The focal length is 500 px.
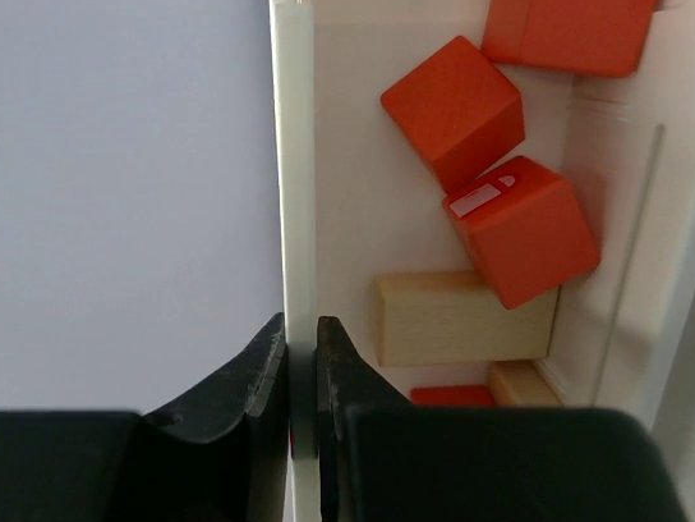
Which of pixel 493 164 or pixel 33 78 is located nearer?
pixel 493 164

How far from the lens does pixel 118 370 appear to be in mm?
510

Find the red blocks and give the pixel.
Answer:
[484, 165]

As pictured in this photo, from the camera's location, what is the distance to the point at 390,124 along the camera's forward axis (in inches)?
6.63

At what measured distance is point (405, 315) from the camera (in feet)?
0.58

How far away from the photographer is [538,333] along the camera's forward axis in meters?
0.18

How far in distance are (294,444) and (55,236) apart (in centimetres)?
43.1

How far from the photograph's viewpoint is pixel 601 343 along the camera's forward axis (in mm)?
162

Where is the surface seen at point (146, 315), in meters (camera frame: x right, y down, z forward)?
(-0.209, 0.057, 0.509)

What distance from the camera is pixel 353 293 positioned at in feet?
0.61

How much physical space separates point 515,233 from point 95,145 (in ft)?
1.40

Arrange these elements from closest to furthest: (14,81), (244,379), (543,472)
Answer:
(543,472) → (244,379) → (14,81)

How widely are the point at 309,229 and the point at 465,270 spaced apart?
3.71 inches

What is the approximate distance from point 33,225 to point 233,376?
1.478 ft

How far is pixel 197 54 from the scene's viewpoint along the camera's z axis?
18.73 inches

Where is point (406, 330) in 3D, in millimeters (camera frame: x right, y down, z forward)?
(21, 25, 180)

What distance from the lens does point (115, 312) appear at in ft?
1.63

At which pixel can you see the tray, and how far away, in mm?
(294,146), 107 mm

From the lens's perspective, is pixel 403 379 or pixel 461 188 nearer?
pixel 461 188
